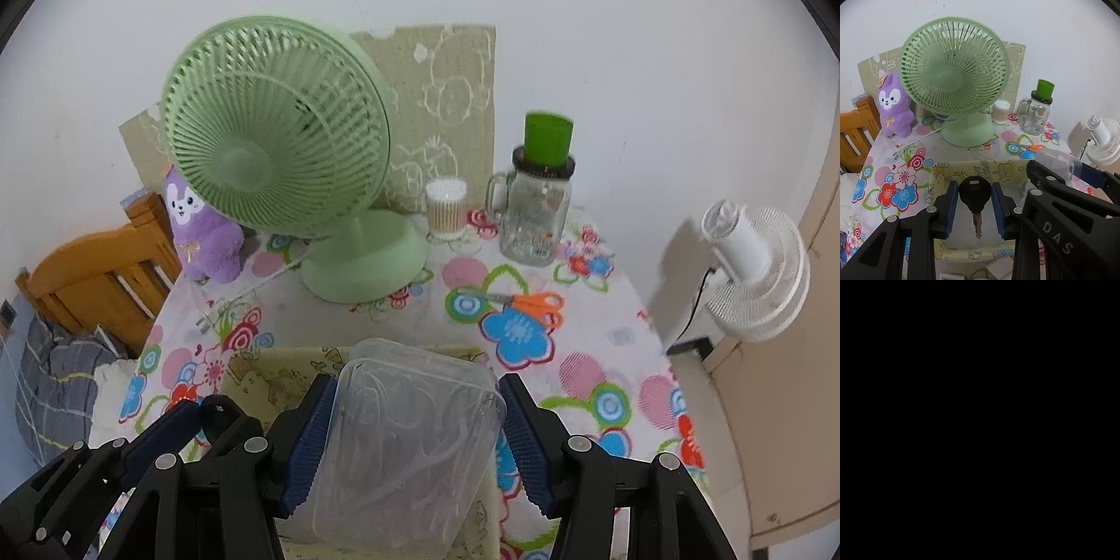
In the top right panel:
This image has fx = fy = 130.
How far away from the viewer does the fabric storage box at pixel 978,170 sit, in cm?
23.2 cm.

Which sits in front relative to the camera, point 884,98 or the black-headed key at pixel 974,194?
The black-headed key at pixel 974,194, by the look of it.

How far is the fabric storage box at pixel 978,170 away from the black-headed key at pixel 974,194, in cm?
They're about 11.6 cm apart.

